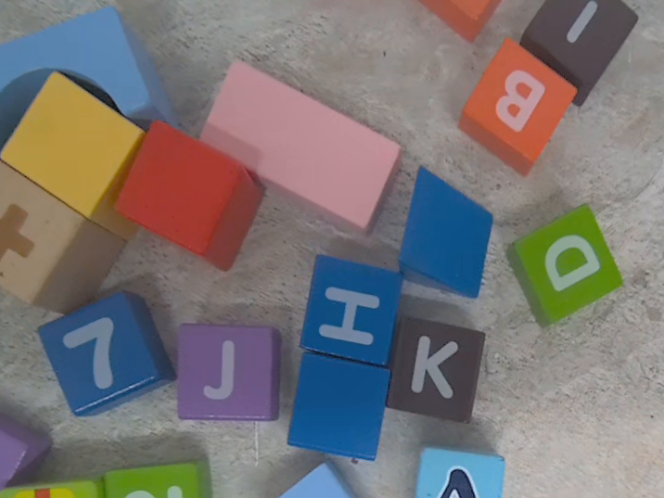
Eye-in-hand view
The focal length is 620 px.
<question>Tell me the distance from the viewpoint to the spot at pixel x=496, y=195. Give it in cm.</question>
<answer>22.3 centimeters</answer>
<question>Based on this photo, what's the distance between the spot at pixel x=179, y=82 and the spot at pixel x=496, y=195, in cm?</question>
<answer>11.3 centimeters</answer>
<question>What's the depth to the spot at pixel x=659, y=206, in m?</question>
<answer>0.215 meters</answer>
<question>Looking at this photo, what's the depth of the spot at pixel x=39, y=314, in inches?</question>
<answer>9.2 inches</answer>
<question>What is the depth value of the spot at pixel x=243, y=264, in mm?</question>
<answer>229 millimeters</answer>
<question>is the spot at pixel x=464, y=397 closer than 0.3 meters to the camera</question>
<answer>yes</answer>
